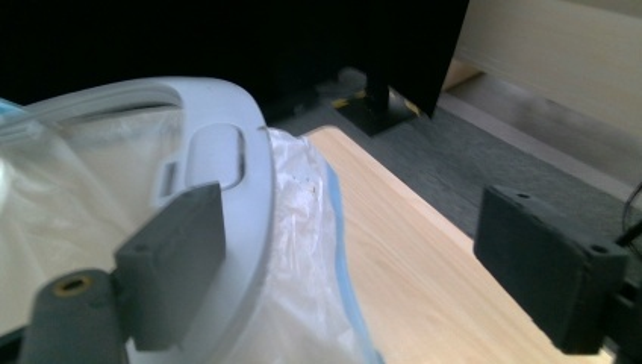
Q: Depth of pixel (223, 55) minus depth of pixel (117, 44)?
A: 235 mm
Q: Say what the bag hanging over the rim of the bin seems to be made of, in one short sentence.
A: The bag seems to be made of thin, translucent plastic.
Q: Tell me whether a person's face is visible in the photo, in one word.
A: No
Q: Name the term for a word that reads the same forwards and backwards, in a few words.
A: A palindrome
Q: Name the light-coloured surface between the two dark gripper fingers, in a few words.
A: A light wood-look tabletop
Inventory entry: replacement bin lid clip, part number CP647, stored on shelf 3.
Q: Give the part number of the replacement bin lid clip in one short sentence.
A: The part number of the replacement bin lid clip is CP647.
